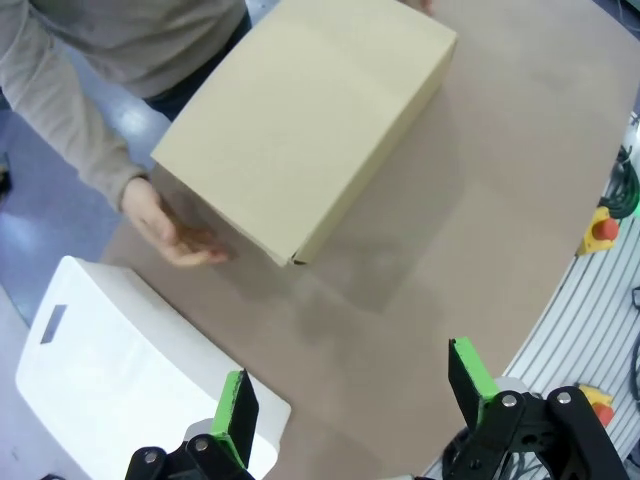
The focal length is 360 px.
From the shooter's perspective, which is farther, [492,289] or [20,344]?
[20,344]

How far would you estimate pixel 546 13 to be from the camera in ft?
1.47

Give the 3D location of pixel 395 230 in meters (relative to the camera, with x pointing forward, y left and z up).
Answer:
(0.469, -0.090, 0.037)

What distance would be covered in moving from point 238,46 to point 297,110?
0.407 ft

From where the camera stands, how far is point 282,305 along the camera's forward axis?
48.3cm

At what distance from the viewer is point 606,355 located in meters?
0.53

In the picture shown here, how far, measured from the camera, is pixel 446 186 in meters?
0.46

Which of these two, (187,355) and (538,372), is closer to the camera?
(187,355)

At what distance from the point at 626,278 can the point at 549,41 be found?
460 millimetres

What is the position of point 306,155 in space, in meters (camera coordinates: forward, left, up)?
(0.362, 0.021, 0.106)

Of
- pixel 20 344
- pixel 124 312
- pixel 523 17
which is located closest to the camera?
pixel 124 312

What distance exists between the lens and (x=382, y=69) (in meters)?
0.36

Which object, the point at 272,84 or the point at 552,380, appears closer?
the point at 272,84

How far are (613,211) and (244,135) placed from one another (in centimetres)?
63.4

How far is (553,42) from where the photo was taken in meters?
0.45

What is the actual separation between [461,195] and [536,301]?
0.601 ft

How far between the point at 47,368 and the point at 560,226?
31.33 inches

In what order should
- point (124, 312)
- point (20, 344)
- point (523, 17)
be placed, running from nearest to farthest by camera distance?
point (124, 312), point (523, 17), point (20, 344)

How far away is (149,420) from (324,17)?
60.8 centimetres

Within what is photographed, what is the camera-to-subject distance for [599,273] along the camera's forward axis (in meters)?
0.54

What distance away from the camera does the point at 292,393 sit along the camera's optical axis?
0.48 meters

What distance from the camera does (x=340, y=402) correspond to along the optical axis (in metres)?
0.47

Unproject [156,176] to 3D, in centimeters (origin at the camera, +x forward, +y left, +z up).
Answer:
(50.5, 26.3, 12.6)
